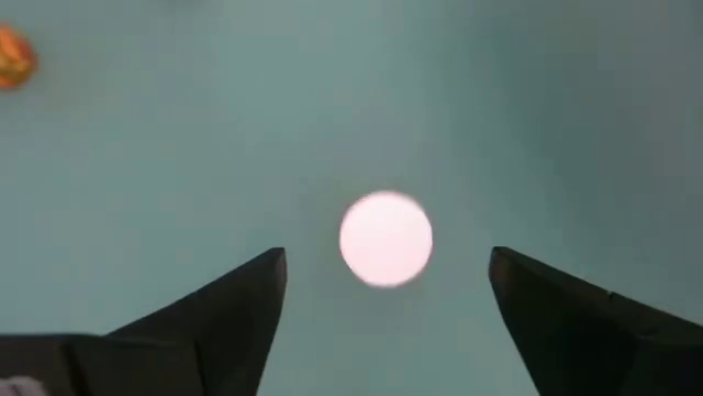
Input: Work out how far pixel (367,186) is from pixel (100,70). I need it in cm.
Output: 18.2 cm
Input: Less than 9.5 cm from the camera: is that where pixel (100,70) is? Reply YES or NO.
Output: NO
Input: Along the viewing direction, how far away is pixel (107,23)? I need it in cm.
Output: 22.0 cm
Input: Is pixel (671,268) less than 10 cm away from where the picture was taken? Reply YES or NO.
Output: NO
